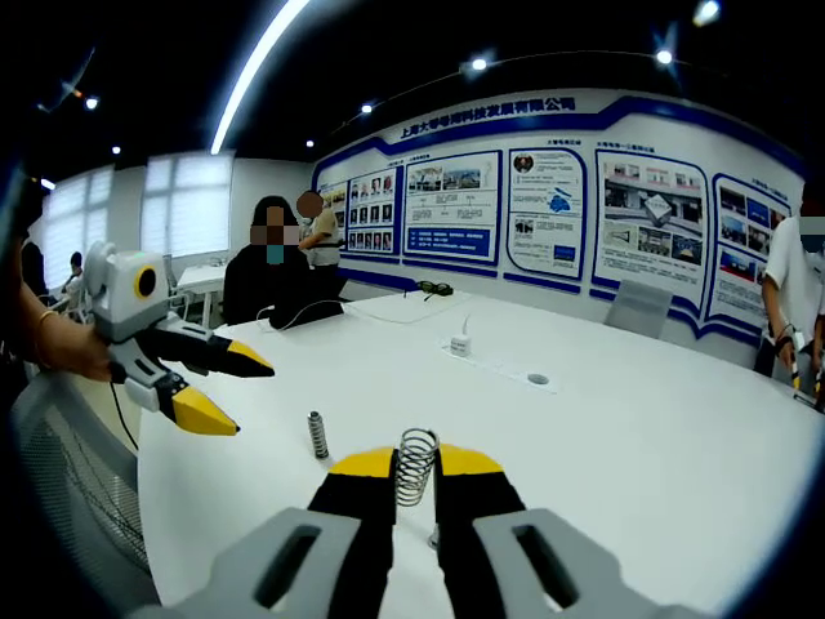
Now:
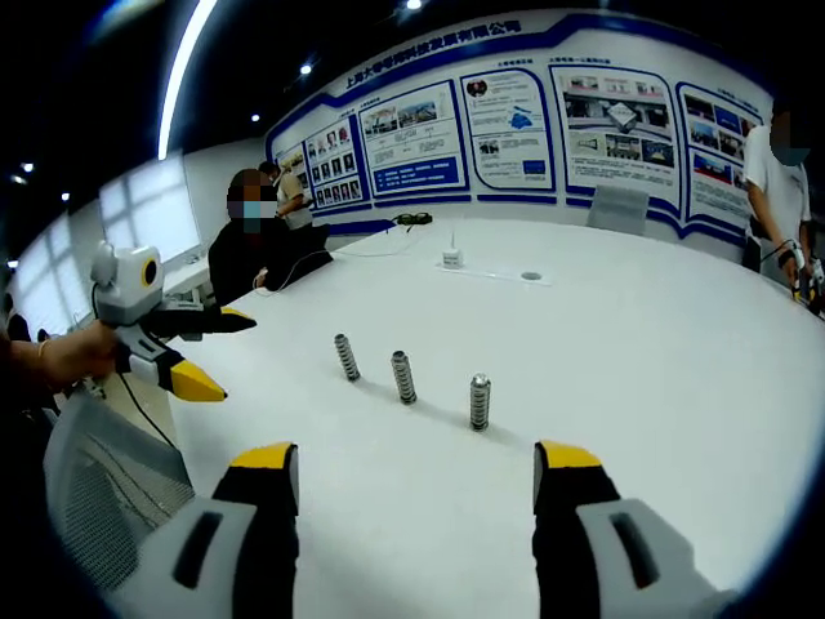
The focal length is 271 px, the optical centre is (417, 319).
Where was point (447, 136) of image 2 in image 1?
[486, 207]
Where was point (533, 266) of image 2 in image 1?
[541, 367]
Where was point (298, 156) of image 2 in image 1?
[341, 194]
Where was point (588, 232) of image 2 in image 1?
[605, 332]
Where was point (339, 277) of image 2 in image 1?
[345, 334]
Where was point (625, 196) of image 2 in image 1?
[649, 293]
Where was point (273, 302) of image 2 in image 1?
[273, 340]
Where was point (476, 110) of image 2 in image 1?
[518, 185]
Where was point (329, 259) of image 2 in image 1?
[339, 311]
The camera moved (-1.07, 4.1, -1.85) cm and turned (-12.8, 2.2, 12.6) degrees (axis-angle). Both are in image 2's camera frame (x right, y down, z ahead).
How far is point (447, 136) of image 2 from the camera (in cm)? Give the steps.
In image 1: (486, 207)
Lens distortion: too large to triangulate
Depth by eye ≈ 198.1 cm
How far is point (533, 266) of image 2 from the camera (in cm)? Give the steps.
In image 1: (541, 367)
Lens distortion: too large to triangulate
Depth by eye ≈ 53.2 cm
